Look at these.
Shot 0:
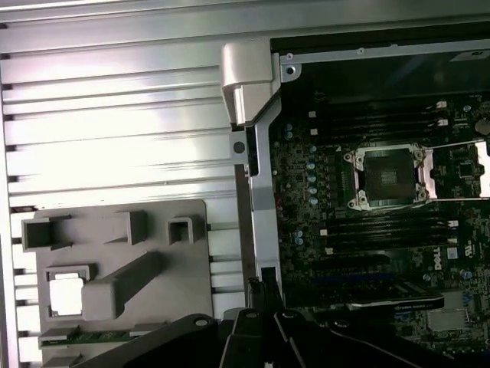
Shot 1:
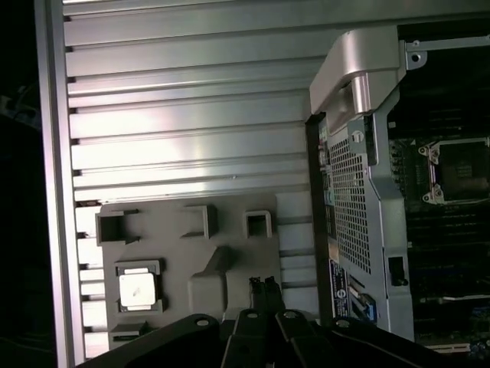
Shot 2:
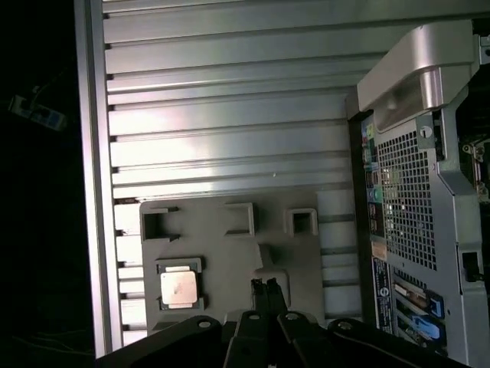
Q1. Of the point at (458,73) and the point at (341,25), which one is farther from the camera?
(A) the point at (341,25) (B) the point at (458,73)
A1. A

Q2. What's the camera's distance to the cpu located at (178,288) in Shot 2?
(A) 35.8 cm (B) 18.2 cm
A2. A

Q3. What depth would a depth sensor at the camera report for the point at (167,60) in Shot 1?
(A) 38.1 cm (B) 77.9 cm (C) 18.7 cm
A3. A

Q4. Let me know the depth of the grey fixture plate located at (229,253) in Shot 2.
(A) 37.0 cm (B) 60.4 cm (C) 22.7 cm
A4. A

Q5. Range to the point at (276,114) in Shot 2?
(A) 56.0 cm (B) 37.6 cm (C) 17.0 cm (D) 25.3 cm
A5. B

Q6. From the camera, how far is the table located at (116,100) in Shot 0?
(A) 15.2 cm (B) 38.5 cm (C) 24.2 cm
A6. B

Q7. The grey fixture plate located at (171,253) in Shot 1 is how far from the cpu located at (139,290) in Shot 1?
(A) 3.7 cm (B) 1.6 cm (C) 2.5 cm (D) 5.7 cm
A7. D

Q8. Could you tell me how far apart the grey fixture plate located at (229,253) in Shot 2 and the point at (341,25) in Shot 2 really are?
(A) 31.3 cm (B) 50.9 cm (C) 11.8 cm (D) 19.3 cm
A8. A

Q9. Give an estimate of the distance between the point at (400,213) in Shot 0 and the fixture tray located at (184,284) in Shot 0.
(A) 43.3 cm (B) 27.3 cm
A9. B

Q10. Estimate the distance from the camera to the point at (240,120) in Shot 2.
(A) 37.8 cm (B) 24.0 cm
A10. A

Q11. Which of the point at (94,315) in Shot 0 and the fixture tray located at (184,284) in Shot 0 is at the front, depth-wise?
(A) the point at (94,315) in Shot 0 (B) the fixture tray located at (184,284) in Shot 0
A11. A

